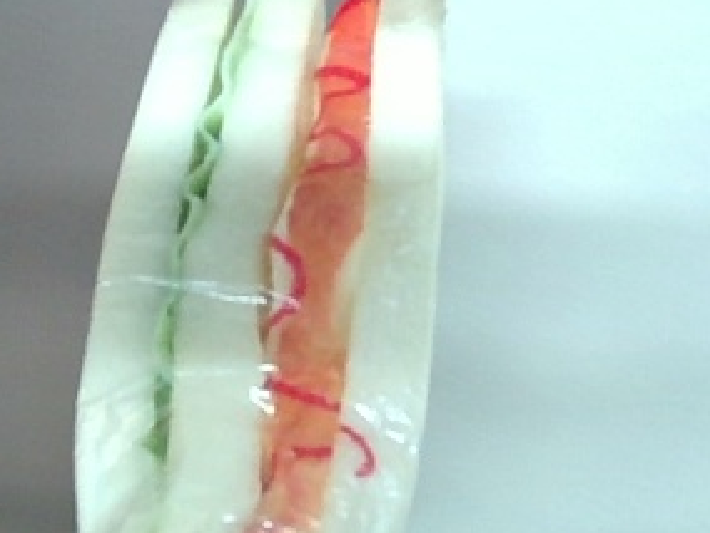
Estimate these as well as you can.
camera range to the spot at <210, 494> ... 4.5 inches
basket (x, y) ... Basket not visible
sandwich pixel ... <262, 439>
